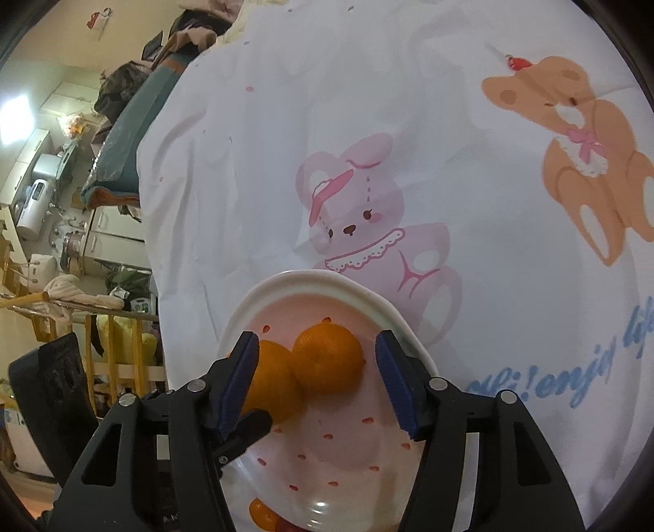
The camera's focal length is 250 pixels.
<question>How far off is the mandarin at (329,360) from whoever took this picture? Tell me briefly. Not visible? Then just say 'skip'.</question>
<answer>The camera is 132 millimetres from the mandarin at (329,360).</answer>
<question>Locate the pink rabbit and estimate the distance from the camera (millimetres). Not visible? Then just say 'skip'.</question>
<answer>(355,220), 155 millimetres</answer>
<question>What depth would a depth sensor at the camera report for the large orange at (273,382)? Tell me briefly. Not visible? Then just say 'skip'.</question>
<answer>About 144 millimetres.</answer>
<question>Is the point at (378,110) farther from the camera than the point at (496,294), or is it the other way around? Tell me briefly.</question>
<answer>The point at (378,110).</answer>
